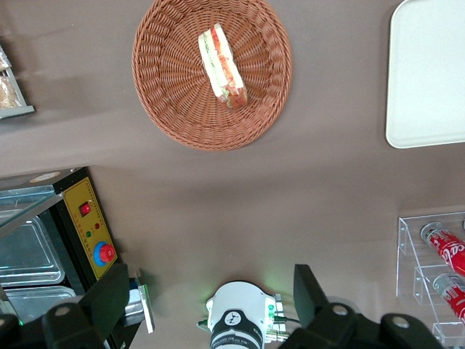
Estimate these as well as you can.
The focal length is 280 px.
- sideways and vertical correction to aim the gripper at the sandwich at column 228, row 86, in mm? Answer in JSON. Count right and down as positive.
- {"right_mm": 4, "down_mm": -149}
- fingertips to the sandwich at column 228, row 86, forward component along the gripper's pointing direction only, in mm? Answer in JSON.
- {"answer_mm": 320}
